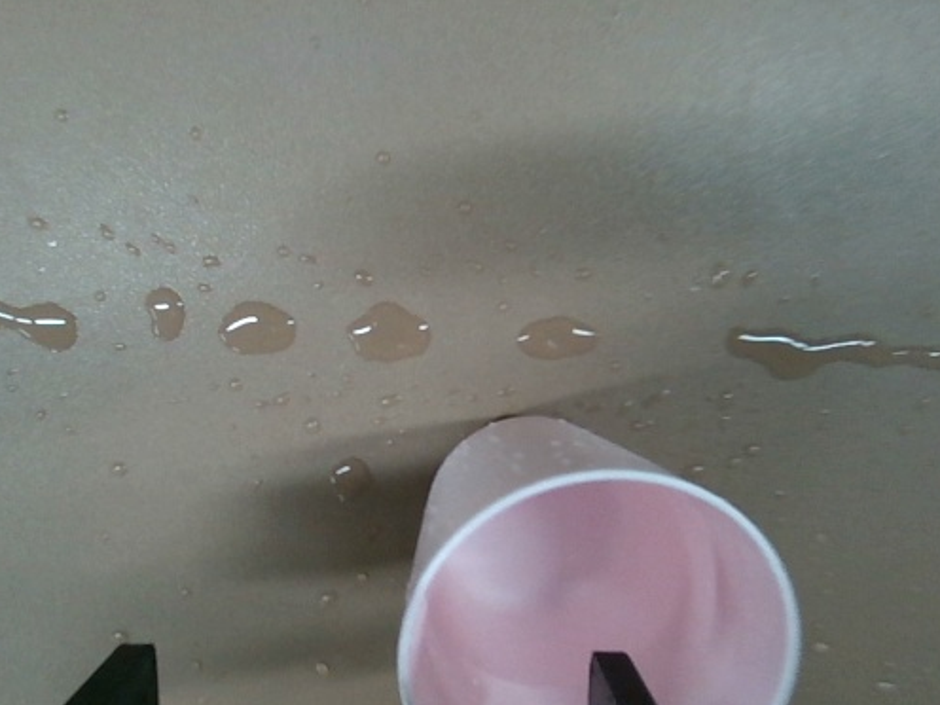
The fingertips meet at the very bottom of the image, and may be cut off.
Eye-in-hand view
Question: What's the forward offset of the pink cup from the fingertips along the tool axis? Roughly is fine.
Answer: The approach-axis offset between the TCP and the pink cup is 0.06 m.

Question: Which way is the pink cup, left or right of the gripper jaws?
Answer: Measured against the claw, the pink cup lies right.

